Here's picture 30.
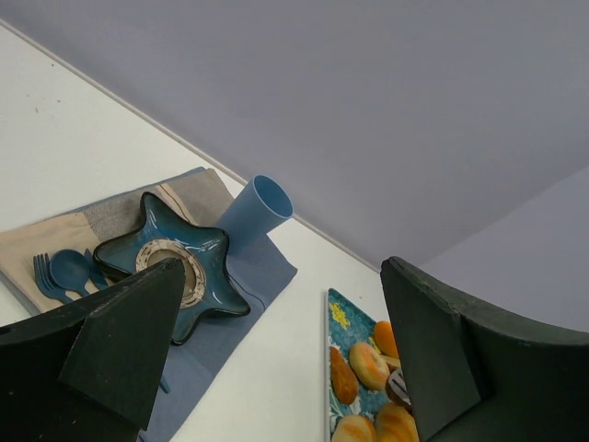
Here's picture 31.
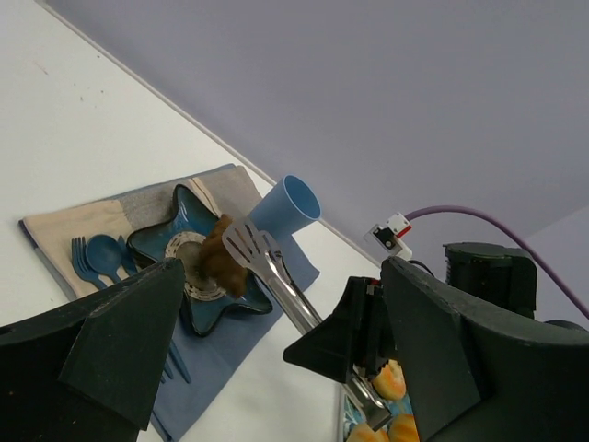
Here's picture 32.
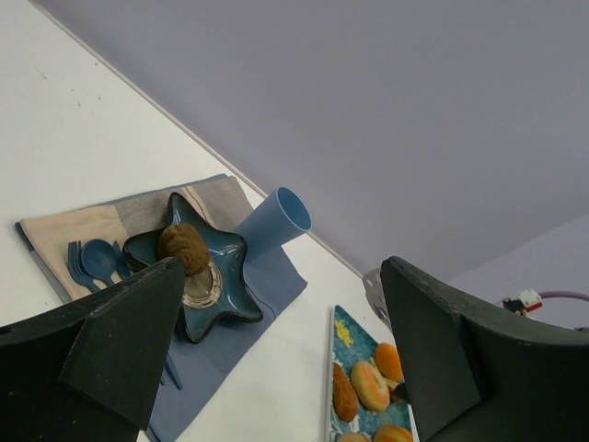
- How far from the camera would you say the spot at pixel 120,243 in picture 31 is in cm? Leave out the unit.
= 41.5
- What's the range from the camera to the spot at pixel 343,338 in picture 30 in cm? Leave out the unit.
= 70.8
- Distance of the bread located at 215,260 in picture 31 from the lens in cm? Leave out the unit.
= 45.7
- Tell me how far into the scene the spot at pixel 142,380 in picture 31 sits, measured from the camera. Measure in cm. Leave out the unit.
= 11.1
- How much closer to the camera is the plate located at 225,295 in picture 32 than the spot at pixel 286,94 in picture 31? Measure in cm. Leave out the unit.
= 16.9
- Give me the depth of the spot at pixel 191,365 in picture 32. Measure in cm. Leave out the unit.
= 41.7
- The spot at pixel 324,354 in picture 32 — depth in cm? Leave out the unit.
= 65.8
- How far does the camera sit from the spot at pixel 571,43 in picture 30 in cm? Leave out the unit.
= 68.3
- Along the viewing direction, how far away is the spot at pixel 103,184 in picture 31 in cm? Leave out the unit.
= 45.4
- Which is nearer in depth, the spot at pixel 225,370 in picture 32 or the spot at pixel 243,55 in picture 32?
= spot at pixel 225,370 in picture 32
